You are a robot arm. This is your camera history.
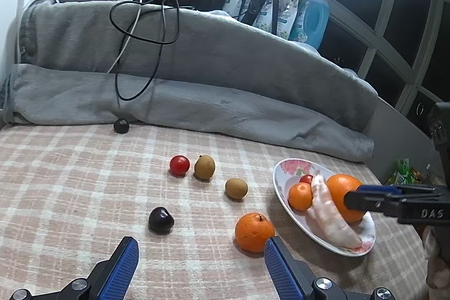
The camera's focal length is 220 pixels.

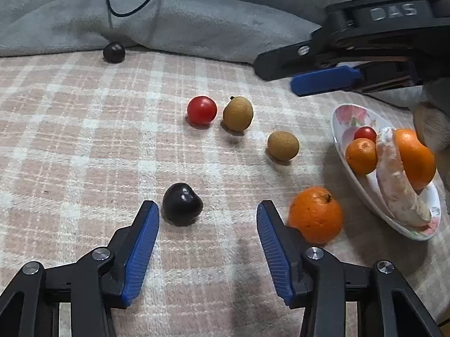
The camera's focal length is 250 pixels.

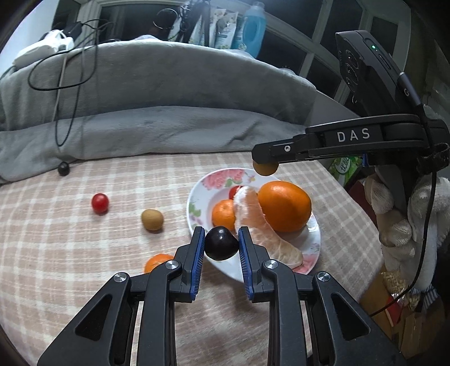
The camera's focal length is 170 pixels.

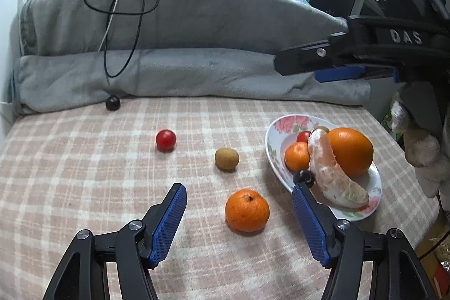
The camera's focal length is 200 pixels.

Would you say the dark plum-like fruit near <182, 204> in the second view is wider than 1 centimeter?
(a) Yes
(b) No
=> a
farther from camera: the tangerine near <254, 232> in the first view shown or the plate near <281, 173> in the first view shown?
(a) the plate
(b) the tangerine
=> a
